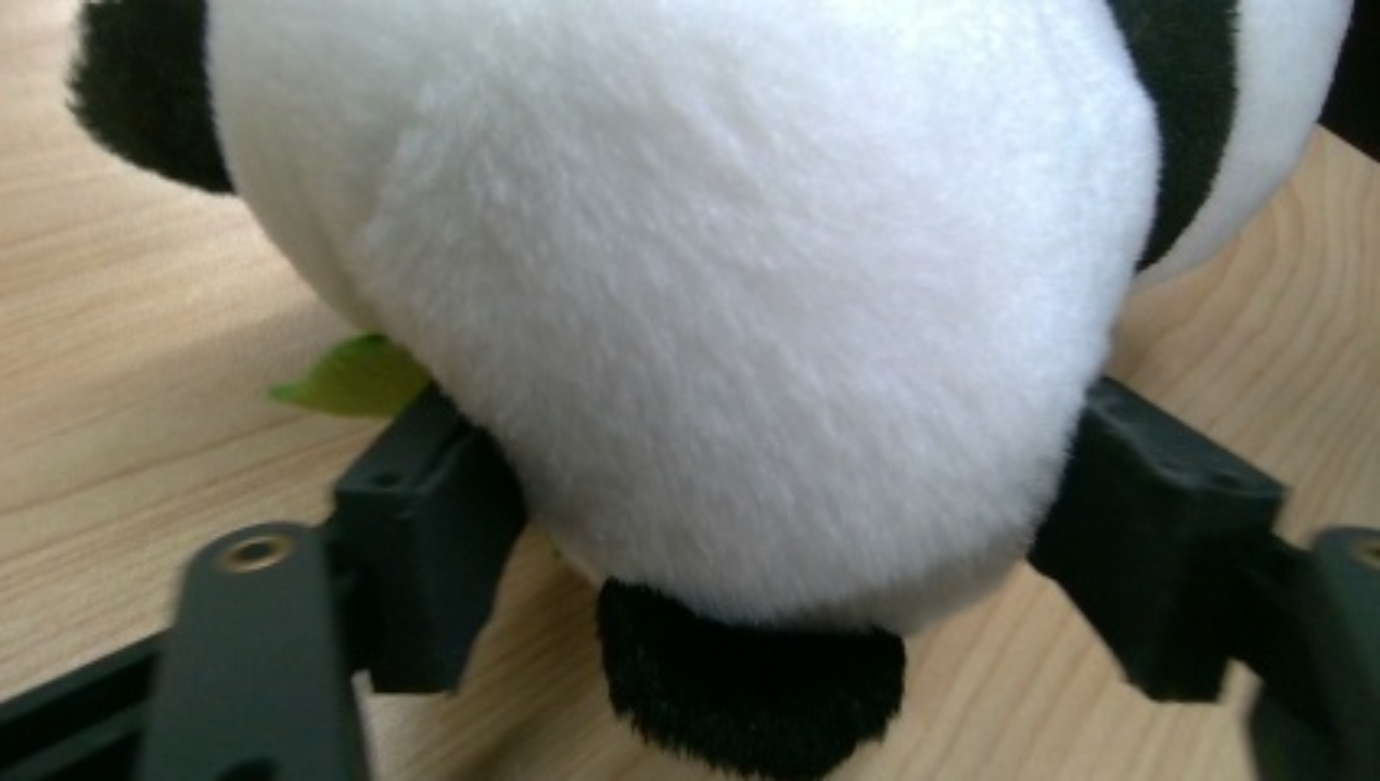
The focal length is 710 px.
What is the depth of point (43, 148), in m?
0.150
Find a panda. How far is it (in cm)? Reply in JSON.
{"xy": [750, 239], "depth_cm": 6.0}
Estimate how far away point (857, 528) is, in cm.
6.9
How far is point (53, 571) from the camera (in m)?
0.107
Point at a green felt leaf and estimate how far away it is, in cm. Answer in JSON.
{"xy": [366, 382], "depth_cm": 13.4}
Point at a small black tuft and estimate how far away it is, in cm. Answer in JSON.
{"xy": [763, 701], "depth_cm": 7.3}
